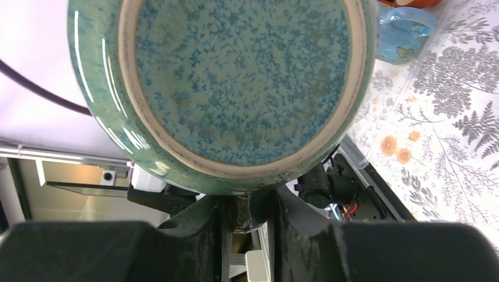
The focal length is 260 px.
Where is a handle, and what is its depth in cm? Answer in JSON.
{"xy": [415, 14], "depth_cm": 37.7}
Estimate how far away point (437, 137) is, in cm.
39.5
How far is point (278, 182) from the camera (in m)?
0.102
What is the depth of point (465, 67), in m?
0.371
